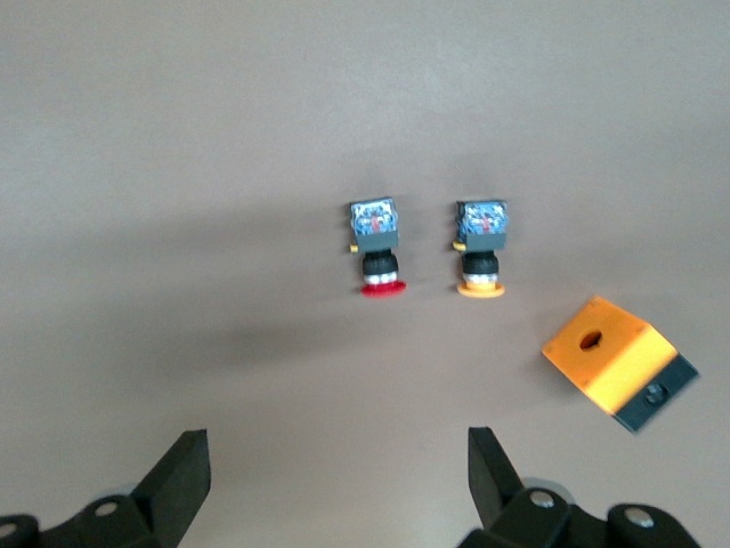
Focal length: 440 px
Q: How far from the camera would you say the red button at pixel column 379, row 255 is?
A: 35.1 cm
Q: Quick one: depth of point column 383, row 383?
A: 40.1 cm
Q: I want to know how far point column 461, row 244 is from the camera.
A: 35.5 cm
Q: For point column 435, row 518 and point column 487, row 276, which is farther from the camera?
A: point column 435, row 518
